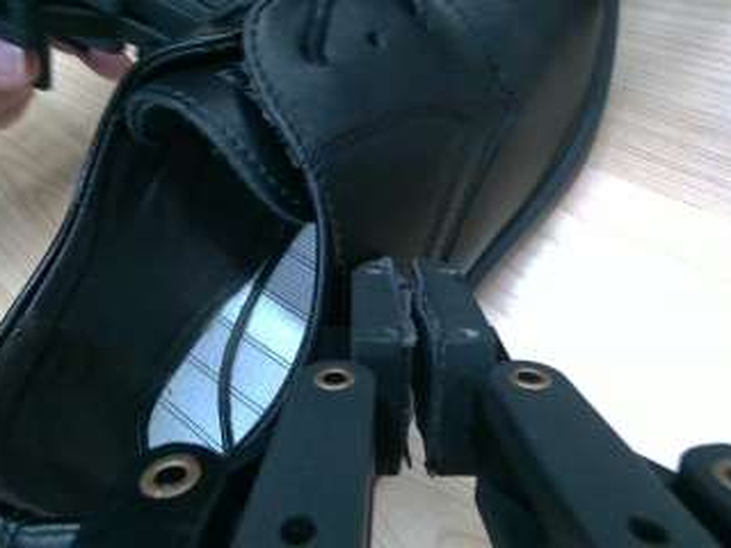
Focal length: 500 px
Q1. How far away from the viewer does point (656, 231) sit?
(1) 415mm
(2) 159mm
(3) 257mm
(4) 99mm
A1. (2)

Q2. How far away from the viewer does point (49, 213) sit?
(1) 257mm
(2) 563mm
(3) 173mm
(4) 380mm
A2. (1)

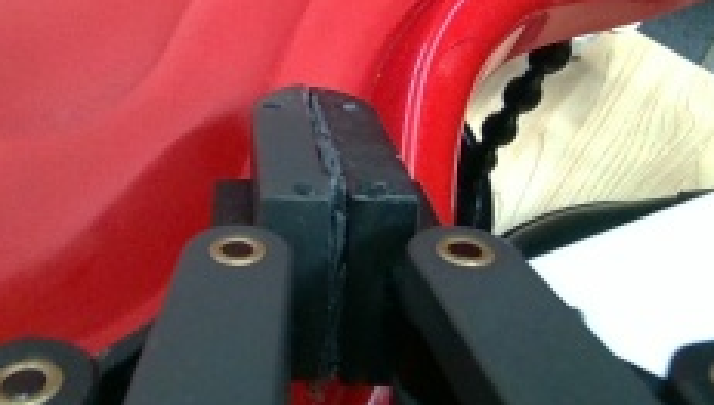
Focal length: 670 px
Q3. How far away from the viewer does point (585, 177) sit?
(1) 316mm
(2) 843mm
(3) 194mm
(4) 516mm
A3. (4)

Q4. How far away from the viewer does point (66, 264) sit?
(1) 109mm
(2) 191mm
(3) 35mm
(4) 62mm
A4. (1)

